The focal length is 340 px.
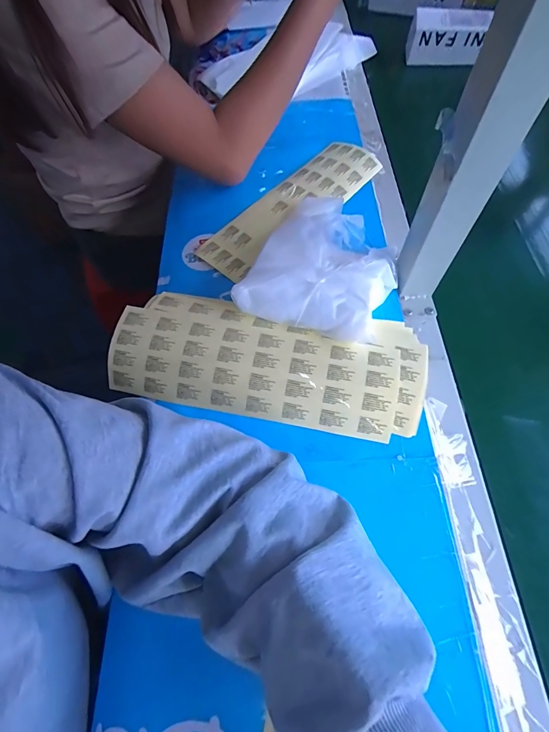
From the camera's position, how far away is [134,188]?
0.573 m

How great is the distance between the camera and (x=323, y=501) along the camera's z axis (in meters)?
0.260

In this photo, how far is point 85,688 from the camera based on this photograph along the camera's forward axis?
0.275 meters

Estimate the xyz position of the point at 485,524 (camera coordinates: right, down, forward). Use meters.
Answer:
(0.188, 0.141, 0.306)

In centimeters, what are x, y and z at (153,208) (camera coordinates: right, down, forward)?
(-21.8, -28.4, 61.7)

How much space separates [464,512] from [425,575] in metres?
0.065

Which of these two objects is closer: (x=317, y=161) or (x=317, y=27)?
(x=317, y=27)

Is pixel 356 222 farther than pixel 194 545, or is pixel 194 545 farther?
pixel 356 222

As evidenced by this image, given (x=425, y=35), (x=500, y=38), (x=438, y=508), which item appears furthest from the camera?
(x=425, y=35)

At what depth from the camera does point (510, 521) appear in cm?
31.1

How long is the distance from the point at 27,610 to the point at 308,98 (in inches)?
30.63

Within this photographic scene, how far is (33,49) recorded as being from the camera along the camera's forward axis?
332 mm

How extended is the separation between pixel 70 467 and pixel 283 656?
0.161 meters

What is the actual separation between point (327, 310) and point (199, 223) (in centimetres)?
25.6

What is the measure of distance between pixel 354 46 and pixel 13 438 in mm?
851

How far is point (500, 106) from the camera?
232 mm

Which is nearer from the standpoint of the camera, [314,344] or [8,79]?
[314,344]

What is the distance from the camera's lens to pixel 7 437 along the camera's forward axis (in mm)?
181

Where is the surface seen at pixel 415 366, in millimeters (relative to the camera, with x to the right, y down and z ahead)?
(138, 1, 336)

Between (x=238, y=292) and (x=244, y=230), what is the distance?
0.149 m

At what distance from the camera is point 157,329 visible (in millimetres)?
365

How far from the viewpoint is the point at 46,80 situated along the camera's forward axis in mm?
367

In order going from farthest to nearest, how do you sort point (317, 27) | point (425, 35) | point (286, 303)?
point (425, 35) > point (317, 27) > point (286, 303)
